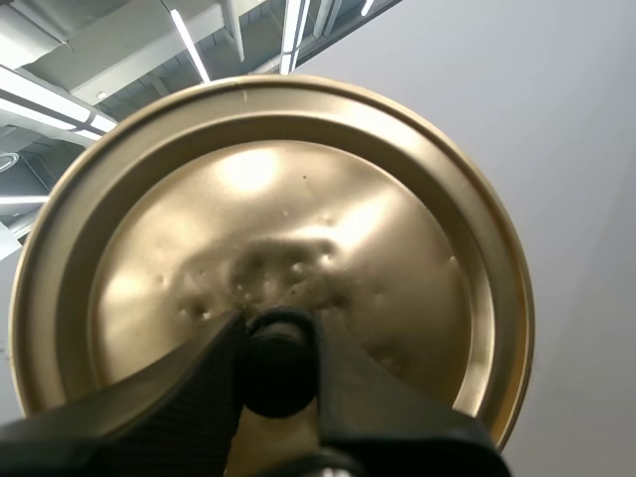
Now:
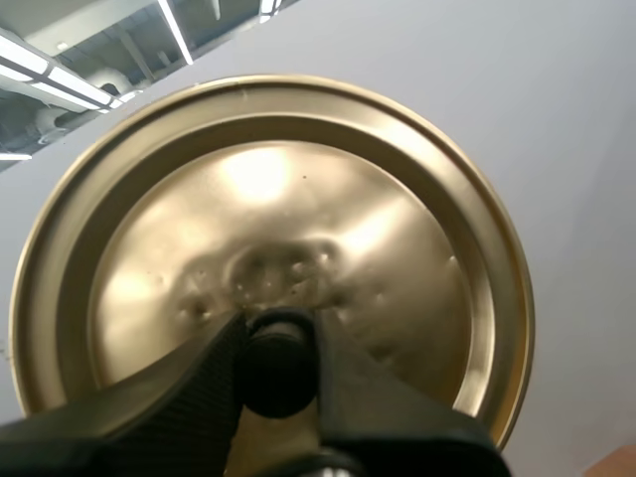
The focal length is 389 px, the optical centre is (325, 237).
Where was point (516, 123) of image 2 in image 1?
[527, 147]
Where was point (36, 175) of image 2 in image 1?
hidden
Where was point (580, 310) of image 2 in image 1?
[610, 327]
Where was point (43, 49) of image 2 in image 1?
[85, 99]
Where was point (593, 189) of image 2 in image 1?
[612, 206]
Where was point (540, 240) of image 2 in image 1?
[561, 258]
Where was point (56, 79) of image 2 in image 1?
[97, 126]
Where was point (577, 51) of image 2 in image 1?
[583, 77]
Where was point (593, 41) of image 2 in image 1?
[598, 66]
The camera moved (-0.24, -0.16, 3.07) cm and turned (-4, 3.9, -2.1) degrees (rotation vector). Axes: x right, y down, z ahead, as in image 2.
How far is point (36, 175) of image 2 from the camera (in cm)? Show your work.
Match in image 1: hidden, so can't triangulate
Depth by eye ≈ 35.5 cm
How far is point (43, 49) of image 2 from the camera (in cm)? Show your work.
Match in image 1: (85, 99)
Lens distortion: small
With the camera's turn undone = (85, 99) rotated by (4, -3.9, 2.1) degrees = (45, 50)
Parallax in x = 45 - 43 = 2 px, too small to triangulate
Depth by eye ≈ 299.3 cm
